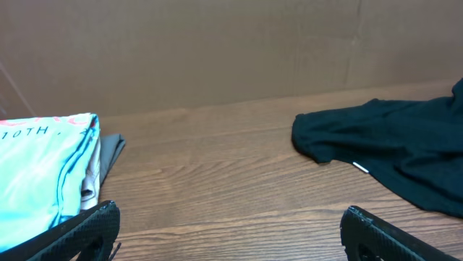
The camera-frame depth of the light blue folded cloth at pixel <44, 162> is 31 centimetres.
